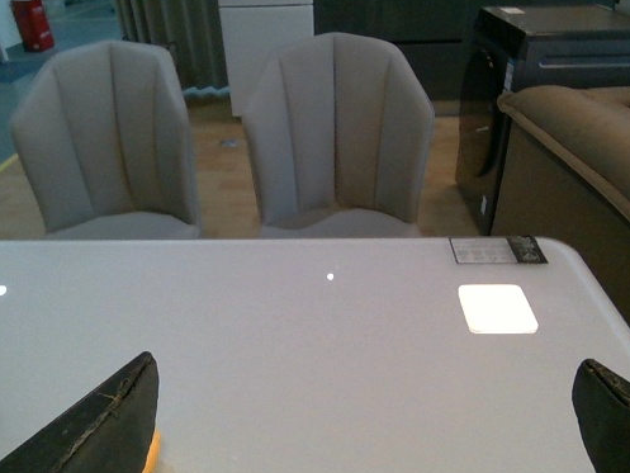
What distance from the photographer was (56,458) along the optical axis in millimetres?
69

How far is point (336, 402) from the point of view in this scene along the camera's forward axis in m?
0.547

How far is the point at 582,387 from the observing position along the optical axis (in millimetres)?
95

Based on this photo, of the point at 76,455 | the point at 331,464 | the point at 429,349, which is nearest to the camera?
the point at 76,455

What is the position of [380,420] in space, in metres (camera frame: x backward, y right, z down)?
(-0.524, 0.070, 0.195)

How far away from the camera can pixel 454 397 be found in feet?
1.802

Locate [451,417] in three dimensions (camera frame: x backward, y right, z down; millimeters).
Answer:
(-525, 146, 193)

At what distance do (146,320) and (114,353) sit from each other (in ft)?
0.229

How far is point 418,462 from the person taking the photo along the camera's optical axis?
478mm

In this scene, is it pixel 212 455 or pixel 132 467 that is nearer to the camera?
pixel 132 467

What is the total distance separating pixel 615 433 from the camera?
8.4cm

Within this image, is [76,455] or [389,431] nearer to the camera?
[76,455]

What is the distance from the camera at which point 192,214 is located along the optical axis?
4.651ft

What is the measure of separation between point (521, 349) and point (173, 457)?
0.423 meters

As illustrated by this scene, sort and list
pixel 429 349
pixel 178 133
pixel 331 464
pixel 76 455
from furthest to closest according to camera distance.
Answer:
pixel 178 133 → pixel 429 349 → pixel 331 464 → pixel 76 455

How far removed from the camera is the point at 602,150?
1293mm

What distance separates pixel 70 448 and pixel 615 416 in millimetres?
88

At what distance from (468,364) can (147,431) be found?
557mm

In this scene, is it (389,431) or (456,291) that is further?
(456,291)

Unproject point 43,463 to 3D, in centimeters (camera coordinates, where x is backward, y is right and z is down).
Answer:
(-6.8, -3.8, 3.1)

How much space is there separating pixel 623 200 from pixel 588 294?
0.607 metres

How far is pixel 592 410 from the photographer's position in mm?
91

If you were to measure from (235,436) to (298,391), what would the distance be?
90 millimetres
